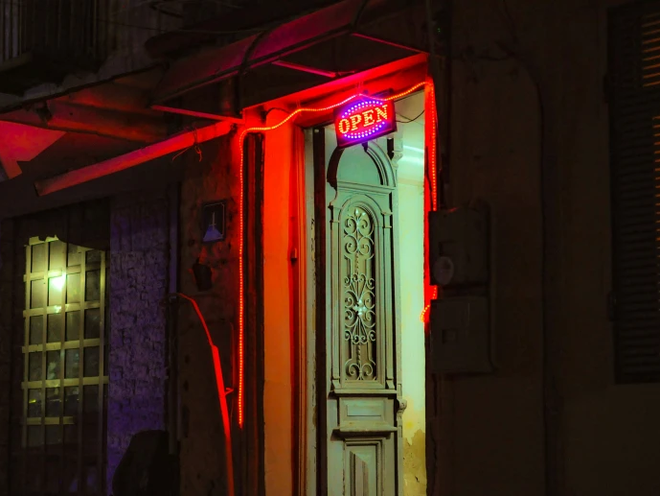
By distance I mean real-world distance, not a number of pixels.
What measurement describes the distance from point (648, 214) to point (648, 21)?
1.16 m

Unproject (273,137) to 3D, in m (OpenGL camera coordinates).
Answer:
(-0.48, 0.94, -8.61)

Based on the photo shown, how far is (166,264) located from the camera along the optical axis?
10105mm

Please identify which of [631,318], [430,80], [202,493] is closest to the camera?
[631,318]

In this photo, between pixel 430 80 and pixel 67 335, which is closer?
pixel 430 80

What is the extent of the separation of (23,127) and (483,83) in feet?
16.5

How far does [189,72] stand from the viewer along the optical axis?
8.21 m

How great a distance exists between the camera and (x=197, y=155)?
903 cm

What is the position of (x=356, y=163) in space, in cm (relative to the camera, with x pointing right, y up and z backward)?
(24, 76, -911)

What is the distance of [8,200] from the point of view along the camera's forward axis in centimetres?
1121

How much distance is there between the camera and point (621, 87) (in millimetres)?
6061

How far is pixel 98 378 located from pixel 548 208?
6.28 meters

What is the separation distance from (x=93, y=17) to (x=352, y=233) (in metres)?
3.93

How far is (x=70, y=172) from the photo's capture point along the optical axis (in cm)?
931

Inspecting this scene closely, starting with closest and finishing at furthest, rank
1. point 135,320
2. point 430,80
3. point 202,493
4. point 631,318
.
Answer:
point 631,318
point 430,80
point 202,493
point 135,320

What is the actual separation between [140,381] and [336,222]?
2883mm

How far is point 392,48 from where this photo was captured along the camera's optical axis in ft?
24.2

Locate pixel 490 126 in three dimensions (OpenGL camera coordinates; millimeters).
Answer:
(1040, 786, -6529)

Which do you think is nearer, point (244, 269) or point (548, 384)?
point (548, 384)

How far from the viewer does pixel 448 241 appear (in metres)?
6.42

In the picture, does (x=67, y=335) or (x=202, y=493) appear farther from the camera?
(x=67, y=335)

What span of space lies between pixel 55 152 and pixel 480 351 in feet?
17.8

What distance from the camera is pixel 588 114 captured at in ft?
20.1
